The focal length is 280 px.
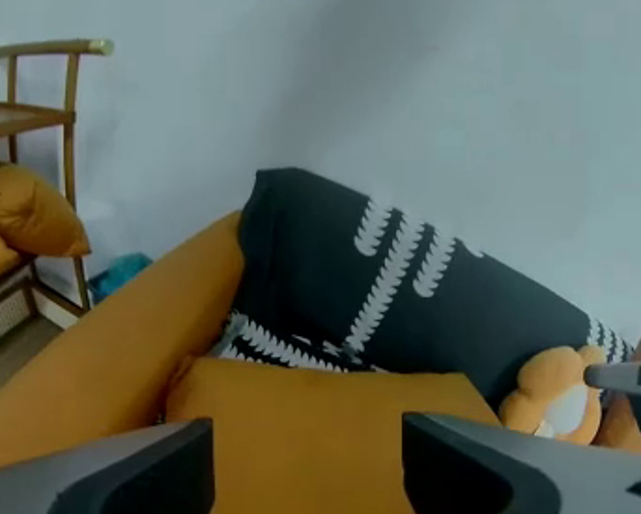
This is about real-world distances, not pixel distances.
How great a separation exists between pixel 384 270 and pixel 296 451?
1.075ft

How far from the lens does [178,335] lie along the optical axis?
0.280 m

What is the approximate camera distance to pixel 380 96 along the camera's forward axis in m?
0.439

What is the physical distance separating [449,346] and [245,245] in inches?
16.58

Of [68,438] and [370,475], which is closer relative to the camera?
[68,438]

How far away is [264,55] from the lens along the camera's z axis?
436mm

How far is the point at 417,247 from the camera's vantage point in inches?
18.72

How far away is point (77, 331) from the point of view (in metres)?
0.211

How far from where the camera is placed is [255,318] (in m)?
0.497

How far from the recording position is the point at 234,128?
1.628 feet

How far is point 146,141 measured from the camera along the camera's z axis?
529mm

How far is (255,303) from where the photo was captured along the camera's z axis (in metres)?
0.489

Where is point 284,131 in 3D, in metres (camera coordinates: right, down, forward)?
(-0.062, -0.227, 0.486)

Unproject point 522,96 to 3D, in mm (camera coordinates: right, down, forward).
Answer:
(341, -279, 393)

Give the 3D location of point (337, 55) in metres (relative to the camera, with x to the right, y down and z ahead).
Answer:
(0.030, -0.339, 0.422)

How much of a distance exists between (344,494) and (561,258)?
1.937 ft

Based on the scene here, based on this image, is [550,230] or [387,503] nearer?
[387,503]

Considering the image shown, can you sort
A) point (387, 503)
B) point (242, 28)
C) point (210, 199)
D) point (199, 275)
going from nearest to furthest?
point (387, 503) < point (199, 275) < point (242, 28) < point (210, 199)

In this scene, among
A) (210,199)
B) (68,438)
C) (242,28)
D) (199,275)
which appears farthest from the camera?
(210,199)

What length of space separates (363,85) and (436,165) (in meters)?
0.184

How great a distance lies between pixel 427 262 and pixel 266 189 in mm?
306

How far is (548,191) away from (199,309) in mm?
616

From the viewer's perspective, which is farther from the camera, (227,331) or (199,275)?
(227,331)
